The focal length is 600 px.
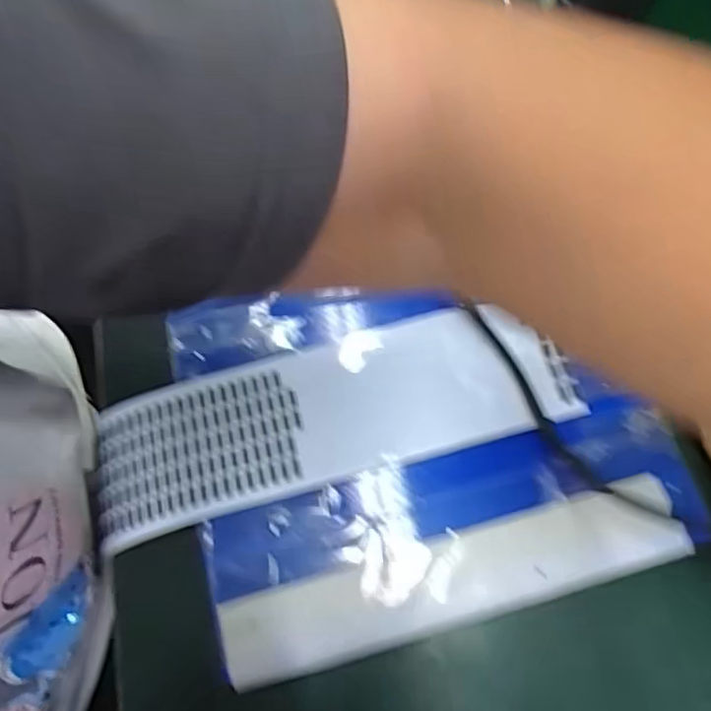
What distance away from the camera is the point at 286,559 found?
252 millimetres

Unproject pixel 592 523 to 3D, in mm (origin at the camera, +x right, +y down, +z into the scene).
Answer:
(98, 69, 247)

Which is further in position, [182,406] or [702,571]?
[182,406]

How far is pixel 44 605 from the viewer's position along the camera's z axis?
241mm

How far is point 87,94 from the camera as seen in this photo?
118 mm

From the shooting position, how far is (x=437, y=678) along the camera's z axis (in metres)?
0.237

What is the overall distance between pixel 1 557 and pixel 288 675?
0.114 metres

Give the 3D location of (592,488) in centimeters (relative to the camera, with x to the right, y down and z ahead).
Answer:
(10.1, 5.7, 25.3)

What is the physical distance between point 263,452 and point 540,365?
132mm

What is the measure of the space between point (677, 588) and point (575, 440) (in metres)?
0.069

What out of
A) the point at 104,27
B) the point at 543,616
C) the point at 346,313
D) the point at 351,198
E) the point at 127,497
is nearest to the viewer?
the point at 104,27

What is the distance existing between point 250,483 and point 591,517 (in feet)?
0.476

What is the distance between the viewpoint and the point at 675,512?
9.72 inches

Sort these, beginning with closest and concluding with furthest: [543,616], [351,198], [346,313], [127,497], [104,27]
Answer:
[104,27], [351,198], [543,616], [127,497], [346,313]

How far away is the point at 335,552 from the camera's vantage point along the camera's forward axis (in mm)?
251

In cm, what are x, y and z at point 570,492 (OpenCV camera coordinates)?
(9.1, 5.8, 25.4)

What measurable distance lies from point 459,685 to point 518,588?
44 mm

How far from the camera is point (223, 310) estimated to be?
0.300 m

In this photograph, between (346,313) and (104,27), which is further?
(346,313)

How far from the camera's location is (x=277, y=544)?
25.3cm

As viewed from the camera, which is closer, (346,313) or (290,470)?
(290,470)

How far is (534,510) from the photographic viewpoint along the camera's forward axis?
0.252m
